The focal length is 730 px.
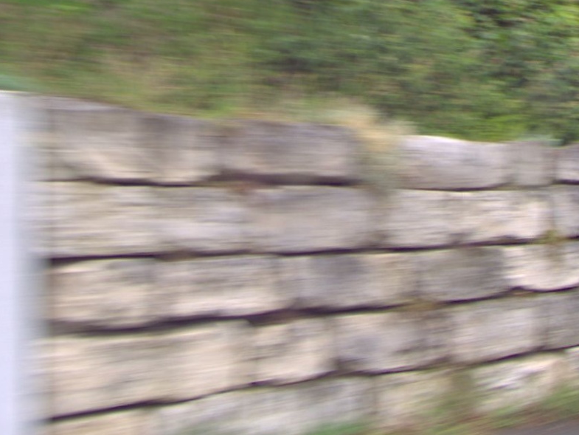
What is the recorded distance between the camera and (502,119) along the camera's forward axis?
5716 millimetres

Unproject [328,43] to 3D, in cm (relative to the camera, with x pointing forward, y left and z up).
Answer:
(501, -27, 116)

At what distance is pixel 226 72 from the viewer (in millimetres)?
4593

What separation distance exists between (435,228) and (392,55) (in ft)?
4.68

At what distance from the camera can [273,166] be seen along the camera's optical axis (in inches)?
152

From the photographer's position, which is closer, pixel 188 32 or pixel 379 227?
pixel 379 227

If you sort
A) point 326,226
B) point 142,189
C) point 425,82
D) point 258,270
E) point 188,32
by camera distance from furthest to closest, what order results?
point 425,82 > point 188,32 > point 326,226 > point 258,270 > point 142,189

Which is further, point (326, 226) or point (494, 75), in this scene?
point (494, 75)

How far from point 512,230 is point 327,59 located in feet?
5.46

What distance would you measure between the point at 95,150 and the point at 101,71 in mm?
1102

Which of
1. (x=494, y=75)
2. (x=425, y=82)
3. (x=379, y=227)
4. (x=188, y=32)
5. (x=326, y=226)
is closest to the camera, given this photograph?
(x=326, y=226)

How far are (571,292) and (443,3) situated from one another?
2167 millimetres

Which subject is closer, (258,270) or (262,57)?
(258,270)

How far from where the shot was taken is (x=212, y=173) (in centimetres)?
378

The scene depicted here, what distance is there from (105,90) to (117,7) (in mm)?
1008

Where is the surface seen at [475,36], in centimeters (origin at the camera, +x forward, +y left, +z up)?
(611, -158, 148)

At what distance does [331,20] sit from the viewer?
5368mm

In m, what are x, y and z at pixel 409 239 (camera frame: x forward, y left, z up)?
(4.33, -0.72, -0.12)

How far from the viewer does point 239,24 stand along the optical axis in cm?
485

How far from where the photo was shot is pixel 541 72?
5.88 metres

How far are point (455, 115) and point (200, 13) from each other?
1.88 metres

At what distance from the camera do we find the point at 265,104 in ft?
14.7

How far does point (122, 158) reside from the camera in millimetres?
3321
